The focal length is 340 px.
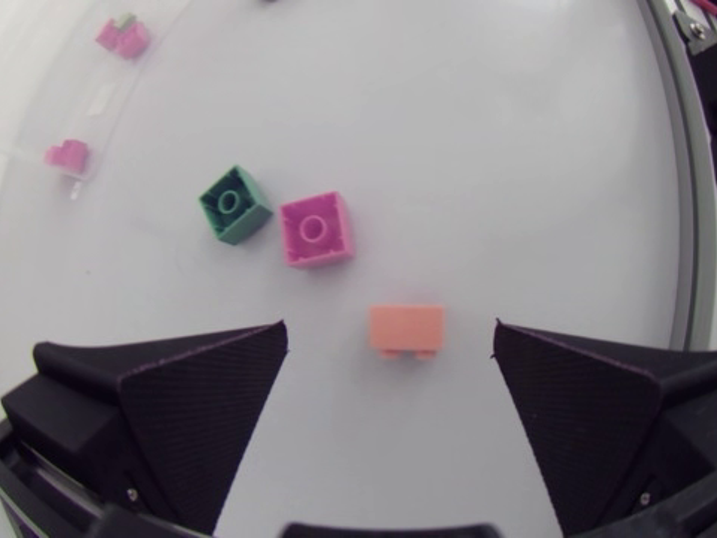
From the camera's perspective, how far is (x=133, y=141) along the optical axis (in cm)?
23.4

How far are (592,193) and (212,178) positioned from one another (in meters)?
0.237

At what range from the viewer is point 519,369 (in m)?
0.086

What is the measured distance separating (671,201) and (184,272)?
32.0 centimetres

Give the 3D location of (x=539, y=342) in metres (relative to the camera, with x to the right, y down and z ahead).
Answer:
(0.045, 0.019, 0.075)

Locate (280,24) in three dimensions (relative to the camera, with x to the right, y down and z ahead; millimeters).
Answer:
(-68, -194, 216)

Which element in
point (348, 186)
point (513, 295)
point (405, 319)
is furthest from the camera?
point (348, 186)

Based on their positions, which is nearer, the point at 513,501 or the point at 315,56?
the point at 513,501

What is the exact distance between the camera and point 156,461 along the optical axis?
0.047 m

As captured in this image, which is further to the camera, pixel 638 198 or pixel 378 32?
pixel 378 32

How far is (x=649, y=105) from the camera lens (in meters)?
0.149

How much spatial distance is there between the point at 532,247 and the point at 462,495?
0.473ft

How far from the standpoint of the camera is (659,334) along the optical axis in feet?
0.450

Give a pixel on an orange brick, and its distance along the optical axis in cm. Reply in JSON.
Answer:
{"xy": [408, 329], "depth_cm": 14.0}

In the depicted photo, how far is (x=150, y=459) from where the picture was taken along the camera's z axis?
45 mm

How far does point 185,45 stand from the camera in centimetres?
23.9

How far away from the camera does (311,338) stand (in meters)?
0.180

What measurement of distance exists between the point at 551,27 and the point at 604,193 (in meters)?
0.135
